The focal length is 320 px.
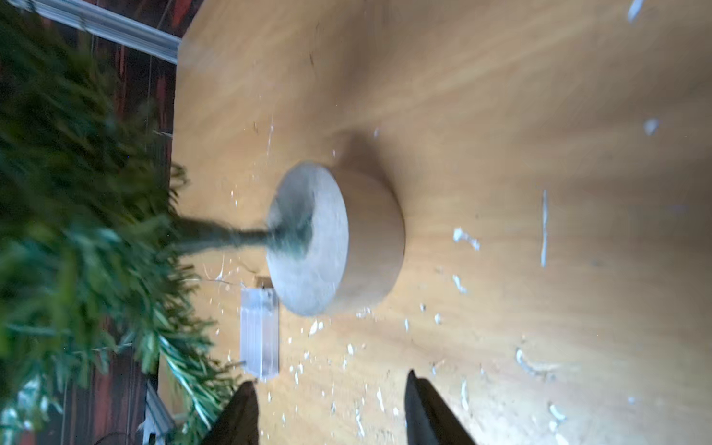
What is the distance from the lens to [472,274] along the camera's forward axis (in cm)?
17.6

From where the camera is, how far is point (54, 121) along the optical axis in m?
0.10

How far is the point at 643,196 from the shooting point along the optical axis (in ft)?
0.43

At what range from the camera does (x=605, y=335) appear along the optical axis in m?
0.14

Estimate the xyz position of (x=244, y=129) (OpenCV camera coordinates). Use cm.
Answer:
(-14.2, -11.0, 39.3)

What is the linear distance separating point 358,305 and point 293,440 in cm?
16.3

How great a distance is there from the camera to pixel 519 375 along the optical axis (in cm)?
15.8

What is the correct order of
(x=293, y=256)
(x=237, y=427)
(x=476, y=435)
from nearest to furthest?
1. (x=237, y=427)
2. (x=476, y=435)
3. (x=293, y=256)

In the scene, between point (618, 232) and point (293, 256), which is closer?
point (618, 232)

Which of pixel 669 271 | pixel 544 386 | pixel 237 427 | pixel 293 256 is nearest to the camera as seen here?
pixel 237 427

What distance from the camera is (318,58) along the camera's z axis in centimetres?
28.5

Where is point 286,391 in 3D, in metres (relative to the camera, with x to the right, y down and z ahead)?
(-0.065, 0.146, 0.297)

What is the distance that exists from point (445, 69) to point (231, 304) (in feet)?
1.12

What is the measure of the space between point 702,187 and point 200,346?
0.710 feet

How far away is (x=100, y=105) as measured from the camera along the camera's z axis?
4.38 inches

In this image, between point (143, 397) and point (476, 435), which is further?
point (143, 397)

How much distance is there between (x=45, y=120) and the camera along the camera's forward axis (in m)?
0.10

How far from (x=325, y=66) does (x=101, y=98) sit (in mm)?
200

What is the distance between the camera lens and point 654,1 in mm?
131

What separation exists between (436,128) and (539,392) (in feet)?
0.44

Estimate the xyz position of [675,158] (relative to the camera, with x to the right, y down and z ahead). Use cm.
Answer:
(11.3, -2.1, 12.5)

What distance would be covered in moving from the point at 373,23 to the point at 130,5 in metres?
0.68

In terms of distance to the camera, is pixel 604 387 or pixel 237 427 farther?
pixel 604 387
